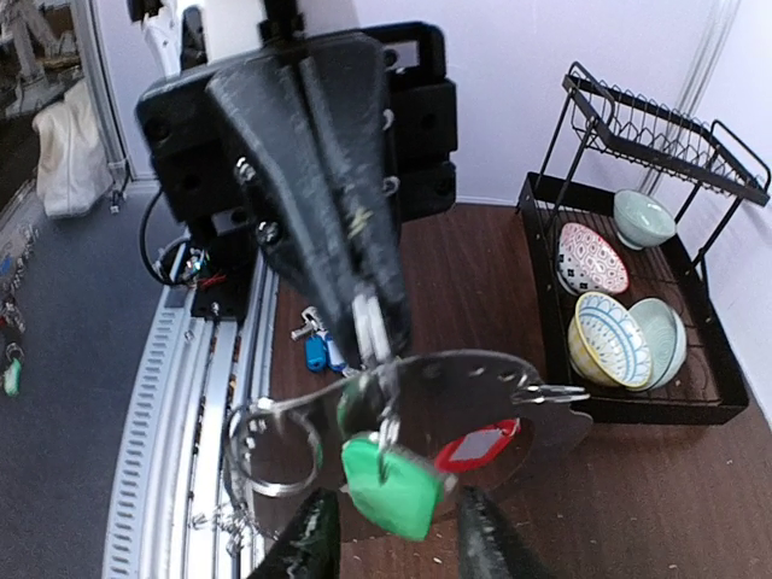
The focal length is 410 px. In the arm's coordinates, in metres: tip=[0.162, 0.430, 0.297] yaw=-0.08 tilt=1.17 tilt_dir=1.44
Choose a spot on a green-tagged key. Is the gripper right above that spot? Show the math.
Green-tagged key: pixel (392, 483)
Where the gripper would land: (397, 505)
Offset right in the image ≈ -0.003 m
Offset up in the image ≈ 0.002 m
Image right, in the arm's axes = (cos(yaw), sin(yaw)) = (cos(-0.08), sin(-0.08)) = (0.997, -0.080)
Image up, in the arm's axes = (-sin(yaw), cos(yaw)) = (0.080, 0.997)
Move = offset right × image right + offset up × image up = -0.003 × (0.997, -0.080) + 0.002 × (0.080, 0.997) = (-0.003, 0.002) m
Goal = tip + move = (0.162, 0.430) + (-0.003, 0.002) = (0.159, 0.432) m
Length of the move = √((-0.003)² + 0.002²) = 0.004 m
Lined up (within 0.02 m)? 0.004 < 0.02, so yes
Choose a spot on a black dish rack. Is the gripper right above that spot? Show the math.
Black dish rack: pixel (549, 300)
Where the gripper would land: (397, 505)
Offset right in the image ≈ 0.213 m
Offset up in the image ≈ 0.282 m
Image right, in the arm's axes = (cos(yaw), sin(yaw)) = (cos(-0.08), sin(-0.08)) = (0.997, -0.080)
Image up, in the arm's axes = (-sin(yaw), cos(yaw)) = (0.080, 0.997)
Move = offset right × image right + offset up × image up = 0.213 × (0.997, -0.080) + 0.282 × (0.080, 0.997) = (0.235, 0.264) m
Goal = tip + move = (0.162, 0.430) + (0.235, 0.264) = (0.397, 0.694) m
Length of the move = √(0.235² + 0.264²) = 0.353 m
Lined up (within 0.02 m)? 0.353 ≥ 0.02, so no
